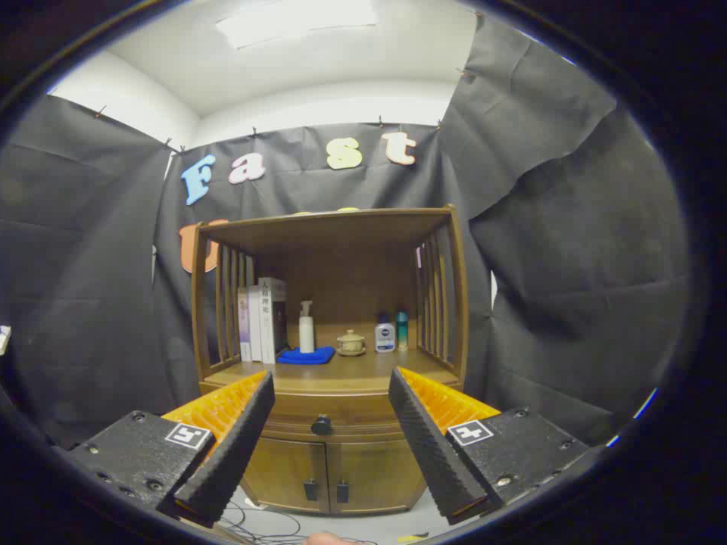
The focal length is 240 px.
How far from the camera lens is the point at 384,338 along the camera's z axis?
0.715 meters

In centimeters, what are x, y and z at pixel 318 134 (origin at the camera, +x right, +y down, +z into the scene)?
(-26.2, -105.1, 134.2)

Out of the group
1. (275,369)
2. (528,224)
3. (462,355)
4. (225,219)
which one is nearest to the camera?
(462,355)

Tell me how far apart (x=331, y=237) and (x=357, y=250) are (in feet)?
0.555

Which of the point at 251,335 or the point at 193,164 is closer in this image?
the point at 251,335

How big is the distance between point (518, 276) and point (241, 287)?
99.3 centimetres

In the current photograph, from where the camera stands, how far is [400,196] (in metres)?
1.276

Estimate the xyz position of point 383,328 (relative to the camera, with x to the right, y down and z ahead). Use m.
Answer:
(0.063, 0.194, 0.719)

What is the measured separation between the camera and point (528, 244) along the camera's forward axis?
0.763 metres

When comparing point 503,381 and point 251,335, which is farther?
point 503,381

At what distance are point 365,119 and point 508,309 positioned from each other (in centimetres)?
170.9

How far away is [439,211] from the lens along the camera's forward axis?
1.549 feet

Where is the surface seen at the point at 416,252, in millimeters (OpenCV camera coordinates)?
(170, -74, 770)

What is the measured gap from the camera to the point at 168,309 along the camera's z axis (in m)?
0.944

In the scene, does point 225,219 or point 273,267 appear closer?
point 273,267

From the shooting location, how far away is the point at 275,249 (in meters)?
0.688

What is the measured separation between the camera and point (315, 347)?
73.7 centimetres

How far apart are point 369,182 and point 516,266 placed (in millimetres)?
898

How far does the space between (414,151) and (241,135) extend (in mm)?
1198

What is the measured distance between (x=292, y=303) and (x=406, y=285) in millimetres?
374

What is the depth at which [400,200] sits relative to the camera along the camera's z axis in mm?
1271

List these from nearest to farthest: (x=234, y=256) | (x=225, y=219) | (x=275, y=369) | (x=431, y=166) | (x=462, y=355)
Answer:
(x=462, y=355), (x=275, y=369), (x=234, y=256), (x=225, y=219), (x=431, y=166)

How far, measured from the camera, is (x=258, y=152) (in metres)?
1.271
